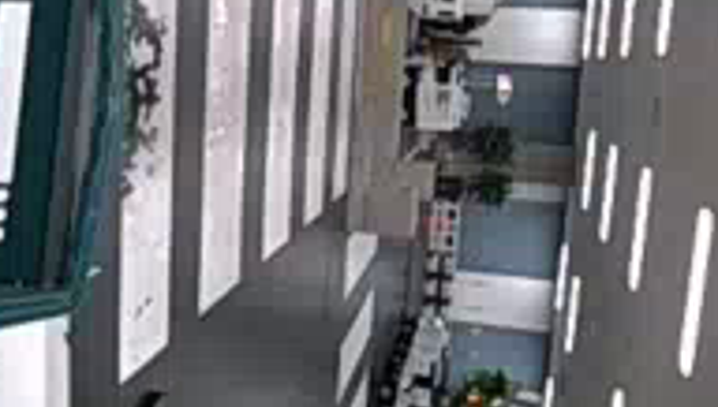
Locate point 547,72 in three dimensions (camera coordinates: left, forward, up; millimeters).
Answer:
(-3100, 13986, 2202)

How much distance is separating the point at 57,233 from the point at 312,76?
4625mm

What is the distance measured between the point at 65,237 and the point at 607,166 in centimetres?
1113.5

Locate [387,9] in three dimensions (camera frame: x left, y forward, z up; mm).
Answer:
(-232, 7330, 1752)

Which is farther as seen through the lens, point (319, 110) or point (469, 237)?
point (469, 237)

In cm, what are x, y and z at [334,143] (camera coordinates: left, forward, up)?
(19.0, 583.9, 43.2)

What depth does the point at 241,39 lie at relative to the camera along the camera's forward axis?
11.401 ft

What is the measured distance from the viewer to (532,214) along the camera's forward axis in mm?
14360

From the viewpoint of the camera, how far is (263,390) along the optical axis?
4.480 meters

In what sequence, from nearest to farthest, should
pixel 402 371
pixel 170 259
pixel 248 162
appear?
pixel 170 259
pixel 248 162
pixel 402 371

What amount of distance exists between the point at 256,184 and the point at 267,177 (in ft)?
0.664

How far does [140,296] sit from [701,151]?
5.151m

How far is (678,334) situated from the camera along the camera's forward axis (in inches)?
263.69

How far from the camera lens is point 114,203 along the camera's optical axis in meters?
2.408

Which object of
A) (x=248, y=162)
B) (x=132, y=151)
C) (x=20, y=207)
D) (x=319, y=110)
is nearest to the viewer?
(x=20, y=207)

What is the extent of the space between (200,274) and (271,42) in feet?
4.318

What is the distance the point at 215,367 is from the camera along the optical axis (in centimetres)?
357.0

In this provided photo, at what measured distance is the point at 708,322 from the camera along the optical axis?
5.987 metres

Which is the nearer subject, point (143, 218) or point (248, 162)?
point (143, 218)

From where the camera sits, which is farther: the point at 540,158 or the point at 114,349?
the point at 540,158

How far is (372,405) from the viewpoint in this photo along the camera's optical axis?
9.441 metres

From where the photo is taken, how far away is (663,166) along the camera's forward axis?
25.758ft

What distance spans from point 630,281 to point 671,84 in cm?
219.9
